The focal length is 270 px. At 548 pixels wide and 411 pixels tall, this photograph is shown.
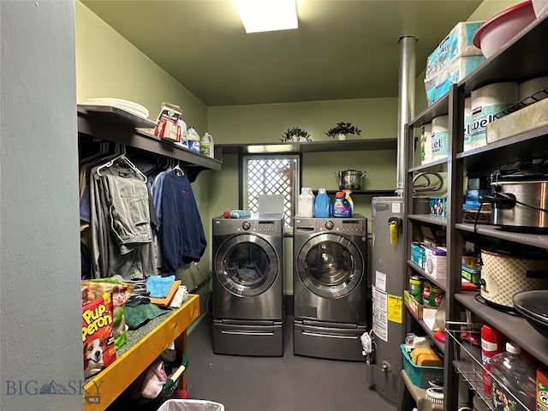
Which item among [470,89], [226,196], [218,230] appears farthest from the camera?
[226,196]

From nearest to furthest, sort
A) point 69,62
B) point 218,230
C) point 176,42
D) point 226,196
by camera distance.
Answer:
1. point 69,62
2. point 176,42
3. point 218,230
4. point 226,196

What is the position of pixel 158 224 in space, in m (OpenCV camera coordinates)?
(-0.76, 0.13, 1.77)

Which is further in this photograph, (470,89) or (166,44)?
(166,44)

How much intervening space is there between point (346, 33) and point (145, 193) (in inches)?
66.1

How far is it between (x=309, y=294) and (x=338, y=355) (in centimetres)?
57

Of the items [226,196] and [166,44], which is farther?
[226,196]

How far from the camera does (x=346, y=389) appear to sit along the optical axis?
6.49ft

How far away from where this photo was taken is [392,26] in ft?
5.74

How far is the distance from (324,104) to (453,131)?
2.15m

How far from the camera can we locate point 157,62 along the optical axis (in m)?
2.20

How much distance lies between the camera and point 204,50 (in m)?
2.03

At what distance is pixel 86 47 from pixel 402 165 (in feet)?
7.16

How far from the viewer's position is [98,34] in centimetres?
165

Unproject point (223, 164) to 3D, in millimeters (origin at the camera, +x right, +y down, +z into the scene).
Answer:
(-621, -504, 3324)

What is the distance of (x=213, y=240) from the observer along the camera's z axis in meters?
2.38

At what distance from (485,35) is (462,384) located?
4.77ft

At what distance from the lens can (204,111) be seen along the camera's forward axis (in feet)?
10.4

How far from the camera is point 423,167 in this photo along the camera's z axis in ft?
4.78

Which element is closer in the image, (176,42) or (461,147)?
(461,147)

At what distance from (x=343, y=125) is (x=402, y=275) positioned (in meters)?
1.73

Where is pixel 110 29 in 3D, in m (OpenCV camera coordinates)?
(-1.06, -1.14, 1.75)

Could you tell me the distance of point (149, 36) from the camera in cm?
185
